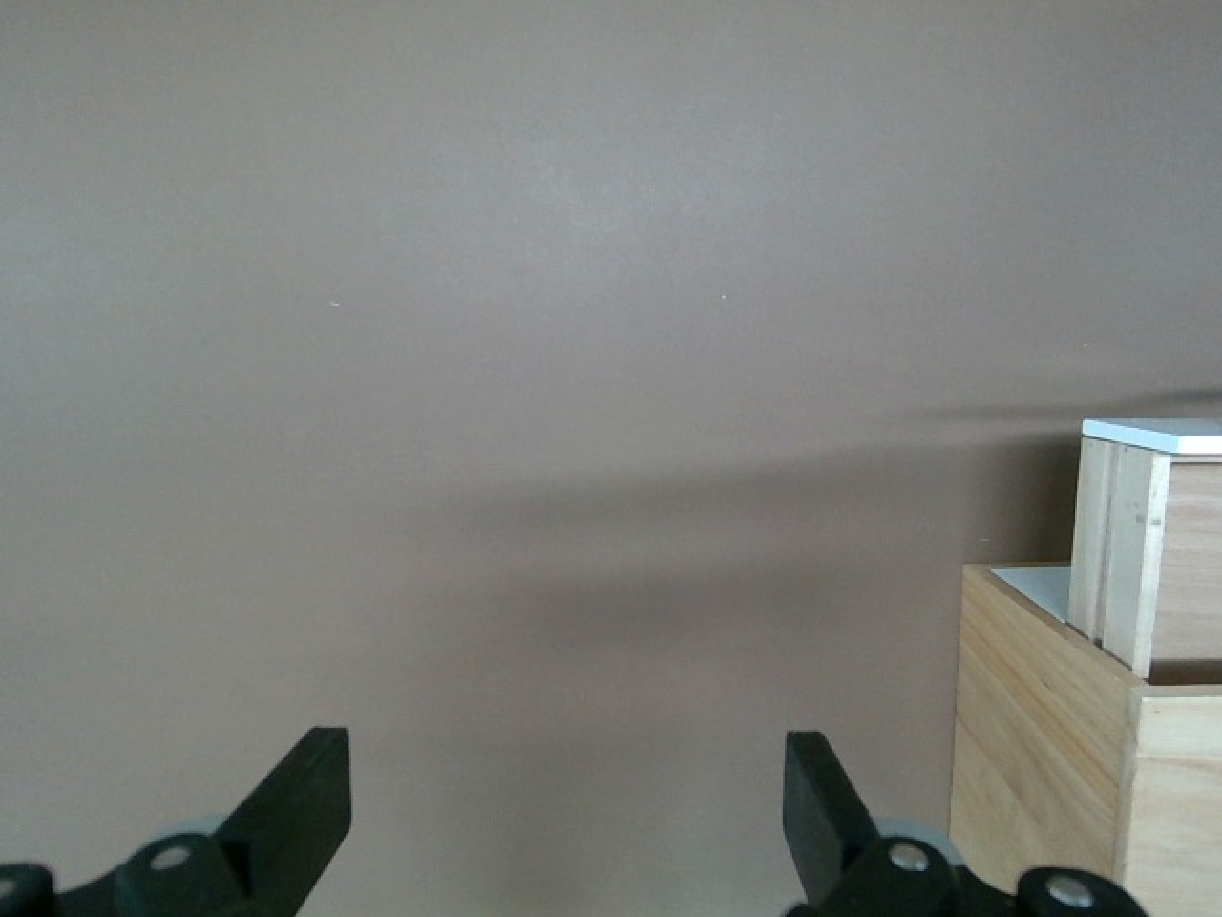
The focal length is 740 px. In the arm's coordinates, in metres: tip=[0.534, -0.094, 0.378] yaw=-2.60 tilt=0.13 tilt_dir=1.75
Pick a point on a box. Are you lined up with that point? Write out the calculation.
Box: pixel (1089, 765)
Where the gripper would land: (628, 437)
Error right in the picture ≈ 0.258 m
Error up in the picture ≈ -0.157 m
Picture right, in the arm's axes = (cos(yaw), sin(yaw)) = (cos(-2.60), sin(-2.60)) = (-0.857, -0.516)
Picture up, in the arm's axes = (-sin(yaw), cos(yaw)) = (0.516, -0.857)
Move = error right × picture right + error up × picture up = 0.258 × (-0.857, -0.516) + (-0.157) × (0.516, -0.857) = (-0.302, 0.001) m
Target = tip + move = (0.534, -0.094) + (-0.302, 0.001) = (0.232, -0.093) m
Length of the move = √((-0.302)² + 0.001²) = 0.302 m
Lined up (within 0.02 m)? 0.302 ≥ 0.02, so no
